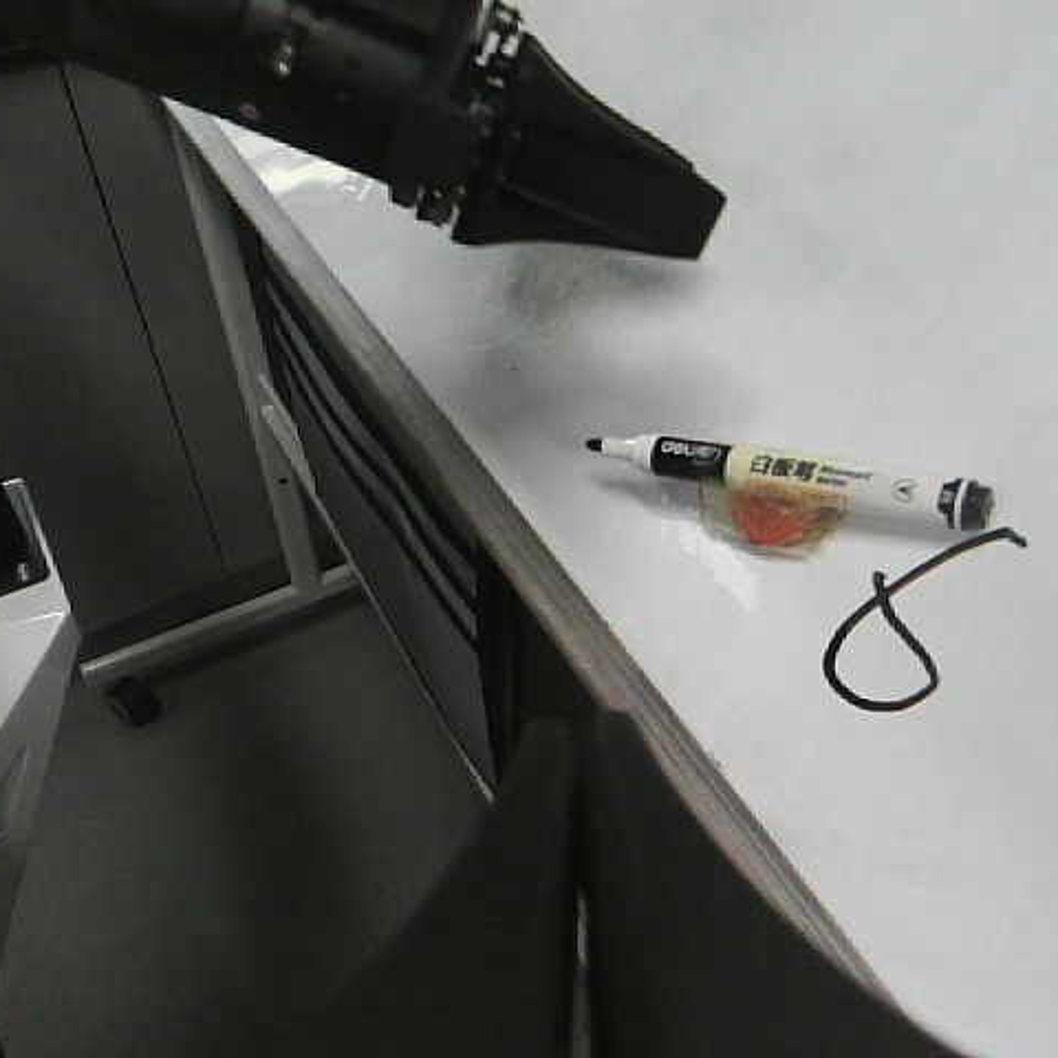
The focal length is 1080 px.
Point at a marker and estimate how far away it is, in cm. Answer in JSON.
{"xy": [937, 501], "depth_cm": 31.4}
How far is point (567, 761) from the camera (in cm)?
9.9
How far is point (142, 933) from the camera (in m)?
1.165
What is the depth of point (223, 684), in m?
1.388
